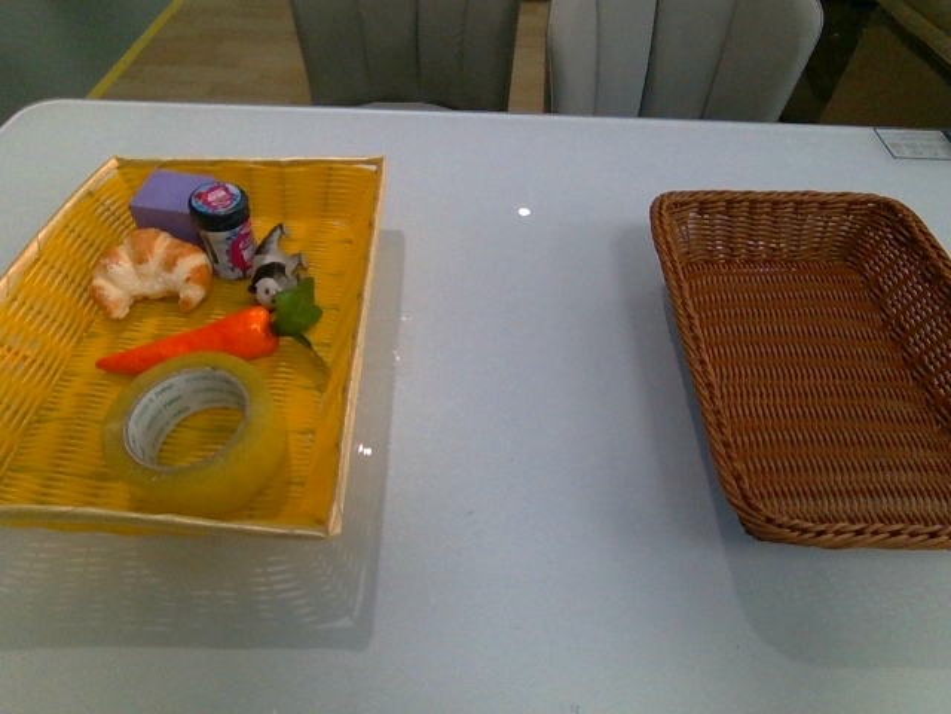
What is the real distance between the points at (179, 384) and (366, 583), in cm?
20.1
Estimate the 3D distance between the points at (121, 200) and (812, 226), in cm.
68.5
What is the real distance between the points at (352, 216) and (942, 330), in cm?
54.8
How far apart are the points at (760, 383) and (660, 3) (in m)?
0.760
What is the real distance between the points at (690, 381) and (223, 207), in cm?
41.2
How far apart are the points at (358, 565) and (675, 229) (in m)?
0.408
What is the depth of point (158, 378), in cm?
42.2
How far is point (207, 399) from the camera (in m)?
0.456
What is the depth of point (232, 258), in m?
0.550
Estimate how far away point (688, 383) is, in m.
0.421
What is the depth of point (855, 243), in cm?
58.3
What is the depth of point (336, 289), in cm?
54.2
